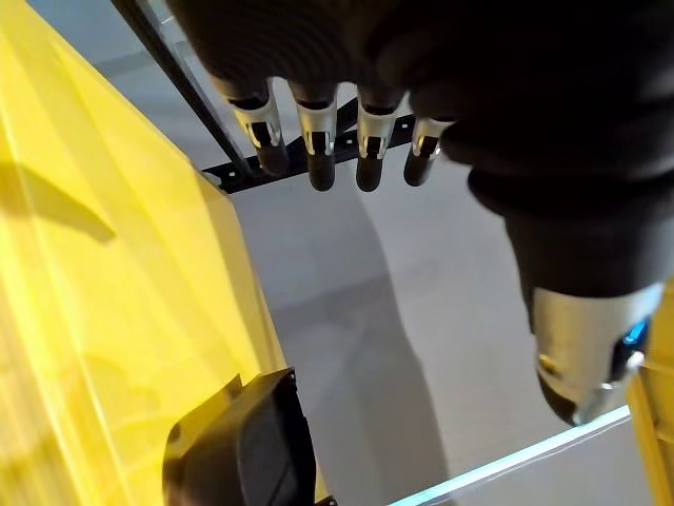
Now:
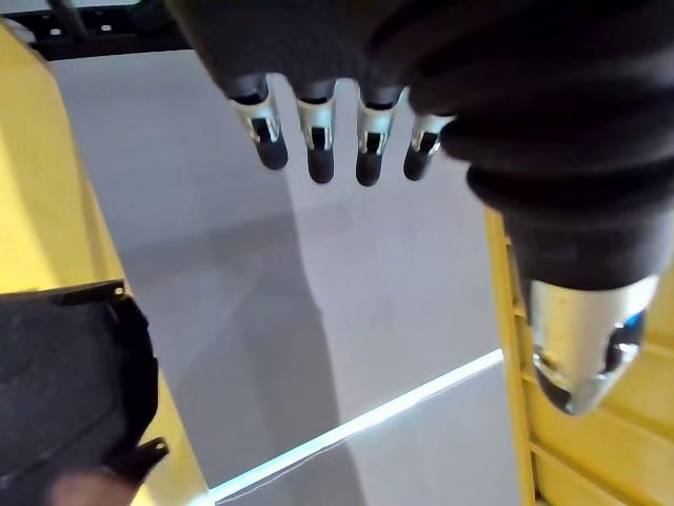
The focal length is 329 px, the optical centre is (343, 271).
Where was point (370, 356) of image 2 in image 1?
[474, 407]
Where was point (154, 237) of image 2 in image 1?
[281, 304]
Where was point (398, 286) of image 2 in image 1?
[497, 335]
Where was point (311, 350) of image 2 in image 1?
[414, 399]
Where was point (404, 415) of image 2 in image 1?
[519, 472]
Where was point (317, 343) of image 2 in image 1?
[419, 392]
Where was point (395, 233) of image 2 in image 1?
[488, 283]
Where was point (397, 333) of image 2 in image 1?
[501, 383]
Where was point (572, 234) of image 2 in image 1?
on the gripper
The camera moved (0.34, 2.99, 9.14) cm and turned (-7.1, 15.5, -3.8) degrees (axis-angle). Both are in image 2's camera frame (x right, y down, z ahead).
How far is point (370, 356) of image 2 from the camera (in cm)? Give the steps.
In image 1: (474, 407)
Lens distortion: small
With the camera's turn undone = (474, 407) rotated by (7.1, -15.5, 3.8) degrees = (369, 359)
Shift in y = 359 - 356 = 3 px, too small to triangulate
Estimated depth ≈ 78.0 cm
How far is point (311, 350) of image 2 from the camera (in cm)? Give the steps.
In image 1: (414, 399)
Lens distortion: small
With the camera's turn undone = (414, 399) rotated by (7.1, -15.5, 3.8) degrees = (316, 353)
Shift in x = 316 - 311 = 5 px, too small to triangulate
Estimated depth ≈ 73.5 cm
